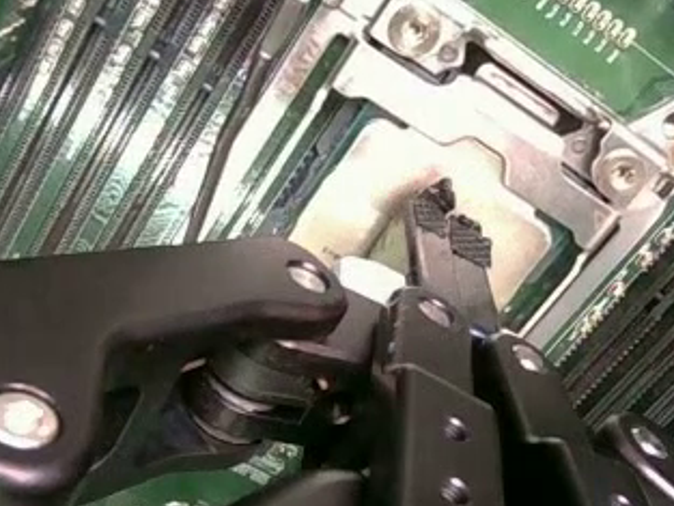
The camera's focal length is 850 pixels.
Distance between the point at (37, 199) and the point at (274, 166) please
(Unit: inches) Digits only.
1.8
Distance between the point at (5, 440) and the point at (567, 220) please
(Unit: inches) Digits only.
4.5
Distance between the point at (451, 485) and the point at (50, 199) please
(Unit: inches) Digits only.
4.2
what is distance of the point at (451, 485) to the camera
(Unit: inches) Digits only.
3.3
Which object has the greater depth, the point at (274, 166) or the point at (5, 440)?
point at (274, 166)
